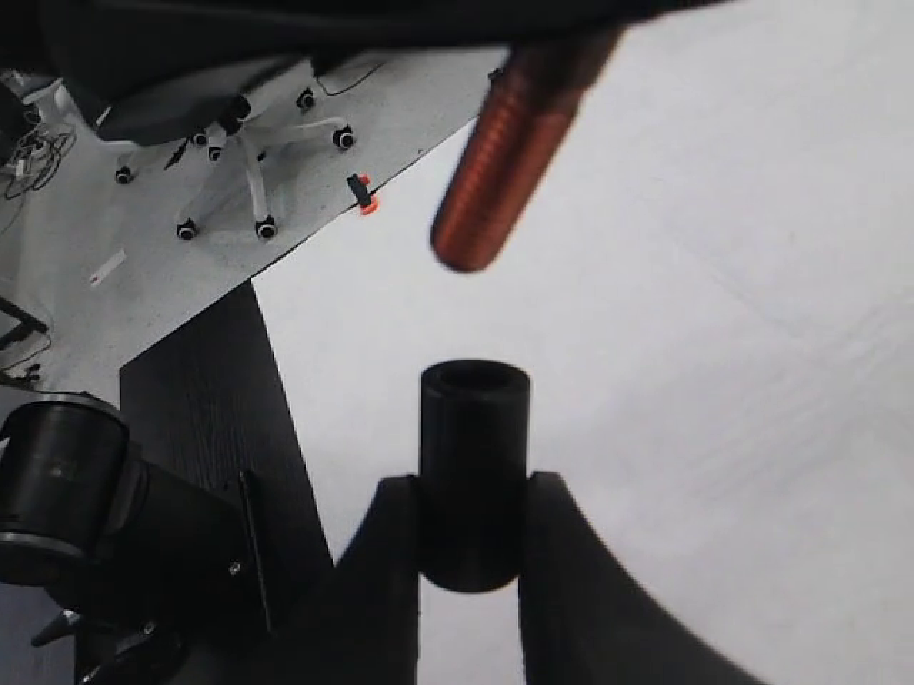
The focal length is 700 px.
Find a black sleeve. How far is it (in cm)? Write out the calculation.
Location: (473, 421)
Edges: (471, 592), (476, 360)
Apparent size = √((476 - 471)² + (592 - 360)²) = 232 px
Actual size ≈ 3.8 cm
Depth = focal length · actual size / apparent size = 700 · 3.8 / 232 = 11.5 cm
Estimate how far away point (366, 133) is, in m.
2.299
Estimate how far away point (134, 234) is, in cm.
270.1
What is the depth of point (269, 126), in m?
2.481
